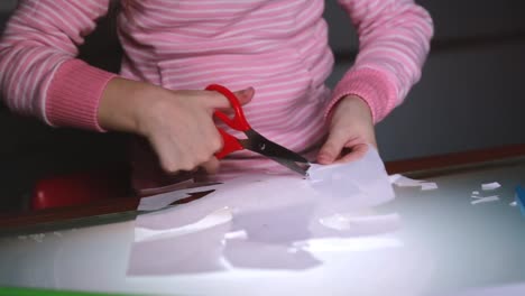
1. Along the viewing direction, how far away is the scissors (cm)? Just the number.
99.7
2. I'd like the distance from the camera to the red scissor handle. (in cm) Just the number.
100.8
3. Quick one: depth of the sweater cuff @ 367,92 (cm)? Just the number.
107.2
